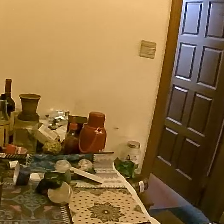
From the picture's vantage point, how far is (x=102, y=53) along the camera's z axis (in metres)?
1.257

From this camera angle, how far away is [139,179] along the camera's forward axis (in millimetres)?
1309

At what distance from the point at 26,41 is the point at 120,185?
2.485 ft

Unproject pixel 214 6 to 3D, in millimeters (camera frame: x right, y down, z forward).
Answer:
(872, -906, 1951)

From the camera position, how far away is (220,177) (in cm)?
191.9

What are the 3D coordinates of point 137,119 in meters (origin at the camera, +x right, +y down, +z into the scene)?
(0.136, 0.041, 1.409)

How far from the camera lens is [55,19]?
1.139m

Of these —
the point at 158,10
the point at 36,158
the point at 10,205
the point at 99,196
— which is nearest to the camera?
the point at 10,205

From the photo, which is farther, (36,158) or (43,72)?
(43,72)

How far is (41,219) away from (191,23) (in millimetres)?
2121

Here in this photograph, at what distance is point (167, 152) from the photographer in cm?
246.2

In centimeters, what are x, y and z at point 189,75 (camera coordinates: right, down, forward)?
(68.9, -33.7, 223.8)

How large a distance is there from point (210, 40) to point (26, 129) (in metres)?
1.714

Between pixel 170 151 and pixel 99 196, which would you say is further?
pixel 170 151

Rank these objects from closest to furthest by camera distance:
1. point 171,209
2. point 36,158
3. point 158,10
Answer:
point 36,158
point 158,10
point 171,209

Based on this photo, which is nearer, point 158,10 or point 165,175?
point 158,10

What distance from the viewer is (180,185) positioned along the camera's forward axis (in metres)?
2.270

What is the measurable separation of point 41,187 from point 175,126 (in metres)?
1.849

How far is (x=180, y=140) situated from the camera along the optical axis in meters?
2.318

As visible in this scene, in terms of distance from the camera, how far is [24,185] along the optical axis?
0.755 meters

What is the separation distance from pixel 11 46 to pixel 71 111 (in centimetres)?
43.2

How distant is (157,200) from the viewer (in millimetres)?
2128

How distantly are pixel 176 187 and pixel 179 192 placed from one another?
4.9 centimetres
